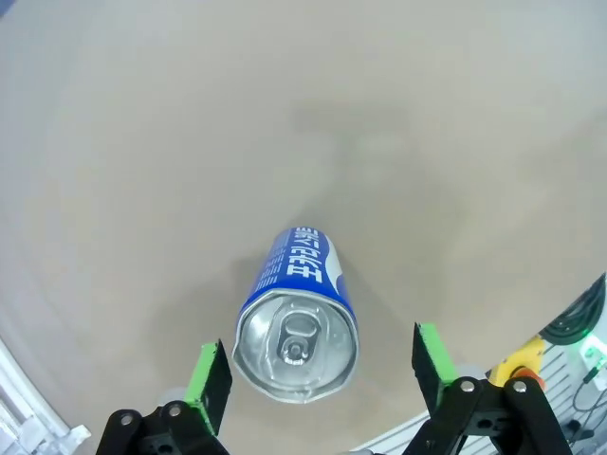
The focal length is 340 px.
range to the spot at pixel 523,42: 0.215m
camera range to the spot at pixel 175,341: 0.273m
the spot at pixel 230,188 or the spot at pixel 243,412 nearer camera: the spot at pixel 230,188
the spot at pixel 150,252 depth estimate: 0.256m
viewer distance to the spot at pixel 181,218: 0.250m
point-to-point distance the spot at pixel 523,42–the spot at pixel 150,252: 0.359m
